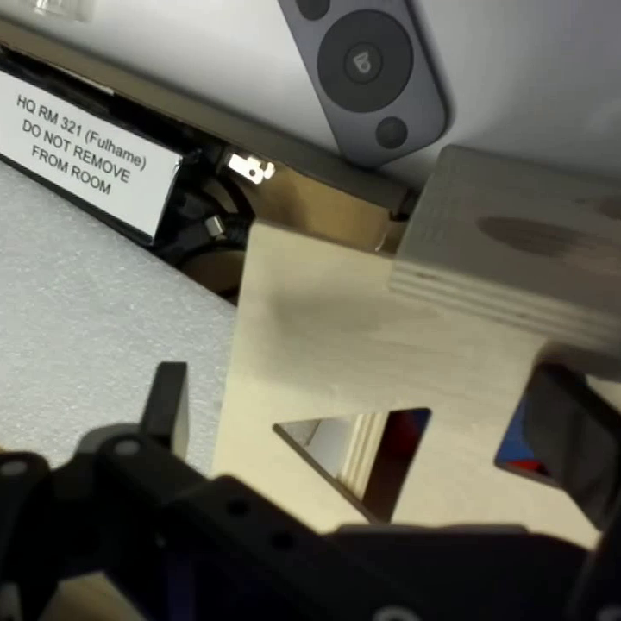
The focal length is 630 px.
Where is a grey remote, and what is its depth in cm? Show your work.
Location: (358, 40)
Edge pixels: (315, 89), (424, 44)
Size in pixels = sqrt((424 - 315)**2 + (89 - 44)**2) = 118 px
True size ~ 4.6 cm
Distance = focal length * true size / size in pixels = 630 * 4.6 / 118 = 24.6 cm
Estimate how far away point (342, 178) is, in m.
0.266
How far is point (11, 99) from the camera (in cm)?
29.4
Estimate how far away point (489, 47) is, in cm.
24.8
